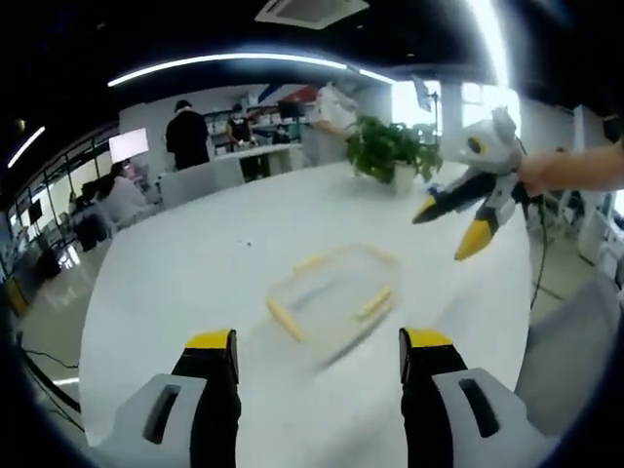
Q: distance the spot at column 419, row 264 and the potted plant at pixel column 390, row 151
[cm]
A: approx. 41.9 centimetres
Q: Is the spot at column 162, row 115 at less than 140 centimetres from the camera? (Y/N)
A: N
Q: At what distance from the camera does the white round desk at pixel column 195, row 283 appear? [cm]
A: approx. 35.5 centimetres
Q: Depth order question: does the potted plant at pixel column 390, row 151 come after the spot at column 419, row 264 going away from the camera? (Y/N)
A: Y
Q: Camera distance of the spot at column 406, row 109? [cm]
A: approx. 425.6 centimetres
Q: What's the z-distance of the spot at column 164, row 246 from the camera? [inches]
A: approx. 19.4 inches
